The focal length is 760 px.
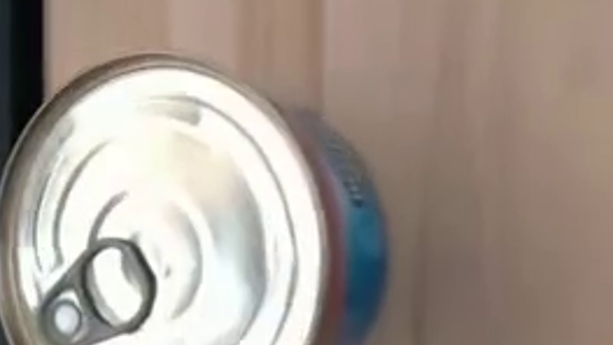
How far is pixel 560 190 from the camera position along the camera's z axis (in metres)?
0.167

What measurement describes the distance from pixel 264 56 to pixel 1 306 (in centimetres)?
9.0

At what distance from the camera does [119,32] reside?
0.230 meters

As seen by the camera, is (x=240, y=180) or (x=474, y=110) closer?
(x=240, y=180)

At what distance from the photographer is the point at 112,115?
168 millimetres

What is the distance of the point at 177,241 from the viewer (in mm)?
162

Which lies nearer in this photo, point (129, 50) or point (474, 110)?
point (474, 110)

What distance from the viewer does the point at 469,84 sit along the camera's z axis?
0.586 ft

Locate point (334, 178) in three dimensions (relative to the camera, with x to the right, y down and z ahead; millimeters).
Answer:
(6, 2, 160)

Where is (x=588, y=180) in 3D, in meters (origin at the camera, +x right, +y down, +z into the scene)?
(0.063, 0.002, 0.164)

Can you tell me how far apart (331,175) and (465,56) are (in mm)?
47

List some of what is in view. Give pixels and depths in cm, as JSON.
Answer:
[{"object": "blue label", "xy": [362, 247], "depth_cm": 16.4}]

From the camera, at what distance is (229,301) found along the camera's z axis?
0.156 m

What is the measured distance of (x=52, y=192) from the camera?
0.566ft

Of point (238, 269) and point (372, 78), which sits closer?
point (238, 269)

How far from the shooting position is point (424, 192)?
0.182 metres

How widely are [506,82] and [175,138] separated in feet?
0.248

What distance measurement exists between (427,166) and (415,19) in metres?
0.036
